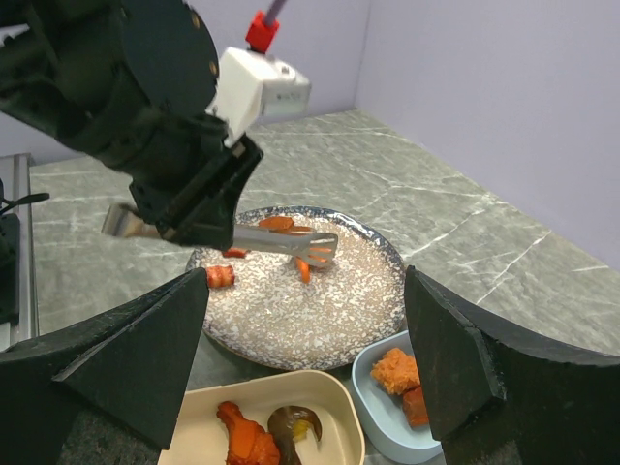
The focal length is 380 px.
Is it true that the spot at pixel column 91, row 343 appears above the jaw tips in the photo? no
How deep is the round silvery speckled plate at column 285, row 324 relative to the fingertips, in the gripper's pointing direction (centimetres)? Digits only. 11.0
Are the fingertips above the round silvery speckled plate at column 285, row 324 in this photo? yes
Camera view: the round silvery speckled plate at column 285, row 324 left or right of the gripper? left
